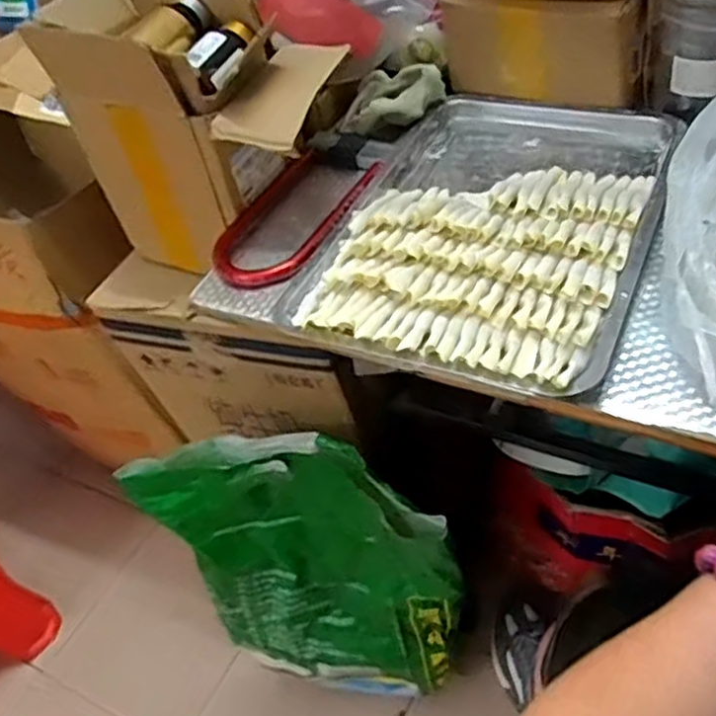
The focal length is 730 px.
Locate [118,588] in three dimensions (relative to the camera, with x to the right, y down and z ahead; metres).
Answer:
(-0.416, 0.403, 1.408)

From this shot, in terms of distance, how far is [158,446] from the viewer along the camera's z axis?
3.926 ft

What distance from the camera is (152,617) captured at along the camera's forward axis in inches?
53.16

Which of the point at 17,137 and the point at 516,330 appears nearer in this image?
the point at 516,330

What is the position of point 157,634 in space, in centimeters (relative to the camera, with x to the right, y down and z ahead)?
(-32.7, 46.0, 133.0)

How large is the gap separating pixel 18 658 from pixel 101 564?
0.598 feet

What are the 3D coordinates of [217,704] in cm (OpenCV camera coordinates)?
(-20.7, 52.9, 121.2)

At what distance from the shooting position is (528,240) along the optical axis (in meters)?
0.615

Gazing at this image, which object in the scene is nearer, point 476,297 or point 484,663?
point 476,297

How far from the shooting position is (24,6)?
1.398m

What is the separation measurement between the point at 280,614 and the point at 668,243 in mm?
679

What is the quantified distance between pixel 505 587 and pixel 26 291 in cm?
86.4

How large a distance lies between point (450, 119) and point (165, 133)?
324 millimetres

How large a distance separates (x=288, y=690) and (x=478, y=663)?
0.297 meters

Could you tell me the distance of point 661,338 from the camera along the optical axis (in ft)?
1.837

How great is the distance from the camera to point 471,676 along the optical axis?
116.5 cm

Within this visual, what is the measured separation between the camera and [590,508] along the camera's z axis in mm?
791

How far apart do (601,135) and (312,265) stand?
0.359 metres

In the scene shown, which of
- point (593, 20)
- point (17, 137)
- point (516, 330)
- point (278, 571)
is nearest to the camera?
point (516, 330)

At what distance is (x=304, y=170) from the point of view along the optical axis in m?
0.817

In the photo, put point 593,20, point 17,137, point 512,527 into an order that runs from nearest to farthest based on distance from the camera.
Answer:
point 593,20 → point 512,527 → point 17,137

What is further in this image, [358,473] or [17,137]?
[17,137]

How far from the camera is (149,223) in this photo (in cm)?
85.7
